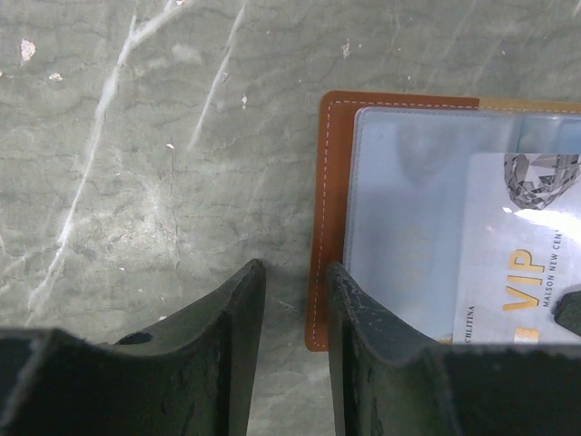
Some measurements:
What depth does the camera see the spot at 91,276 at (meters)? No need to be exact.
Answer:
0.15 m
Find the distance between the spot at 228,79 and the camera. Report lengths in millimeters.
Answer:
132 mm
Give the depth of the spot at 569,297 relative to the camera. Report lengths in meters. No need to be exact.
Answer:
0.14 m
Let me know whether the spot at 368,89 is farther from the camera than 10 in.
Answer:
no
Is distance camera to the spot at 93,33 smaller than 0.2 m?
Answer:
yes
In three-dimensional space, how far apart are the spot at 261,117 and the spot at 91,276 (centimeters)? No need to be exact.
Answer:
9 cm
